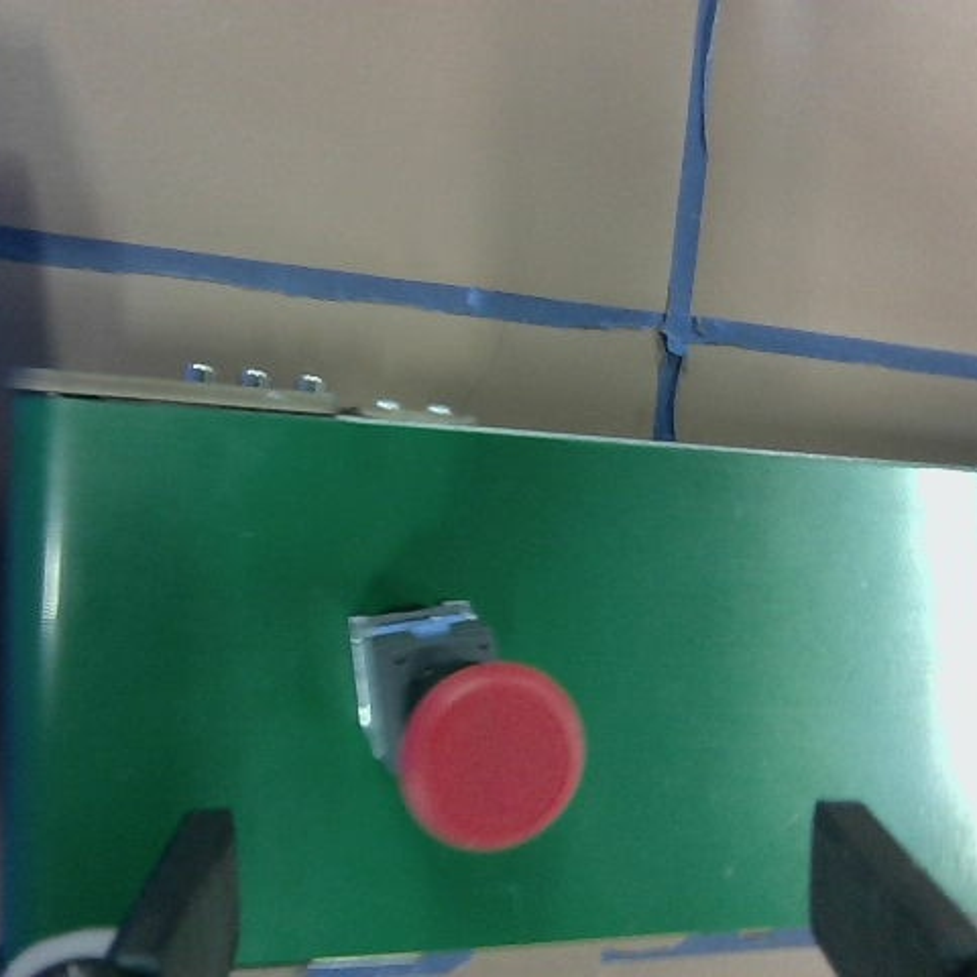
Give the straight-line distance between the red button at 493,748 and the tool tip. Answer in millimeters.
49 mm
